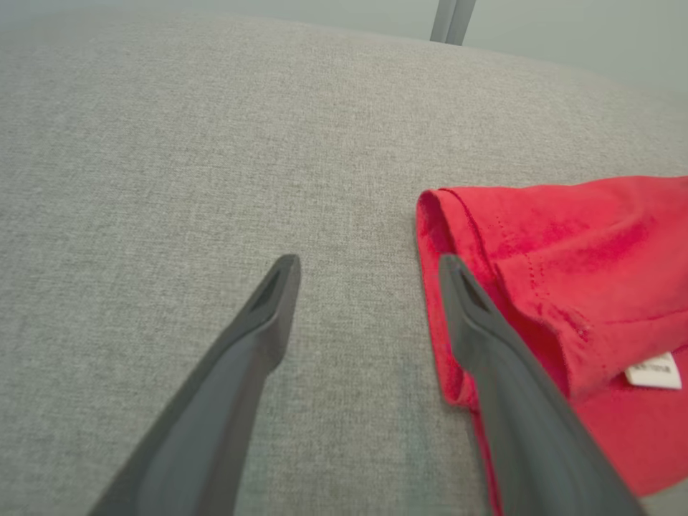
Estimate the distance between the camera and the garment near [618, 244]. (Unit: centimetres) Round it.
Around 15 cm.
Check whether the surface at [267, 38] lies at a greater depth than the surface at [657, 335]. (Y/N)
Y.
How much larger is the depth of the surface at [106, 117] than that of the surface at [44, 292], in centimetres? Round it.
Around 7 cm.
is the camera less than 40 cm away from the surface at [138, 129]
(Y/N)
Y.
